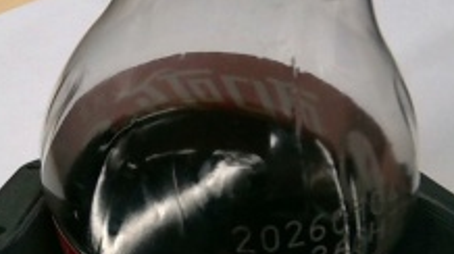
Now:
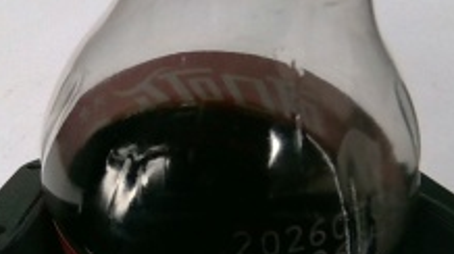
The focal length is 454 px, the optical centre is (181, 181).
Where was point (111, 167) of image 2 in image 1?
moved
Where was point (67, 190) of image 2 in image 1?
on the gripper
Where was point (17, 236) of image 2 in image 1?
on the gripper
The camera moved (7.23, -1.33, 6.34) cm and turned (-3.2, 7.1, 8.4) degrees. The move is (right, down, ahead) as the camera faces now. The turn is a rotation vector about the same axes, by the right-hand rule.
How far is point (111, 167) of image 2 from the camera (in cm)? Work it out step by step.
Match in image 1: it moved, so can't triangulate
Depth by eye ≈ 7.1 cm
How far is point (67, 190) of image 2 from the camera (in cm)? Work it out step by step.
Match in image 1: it moves with the camera, so can't triangulate
Depth by eye ≈ 7.7 cm
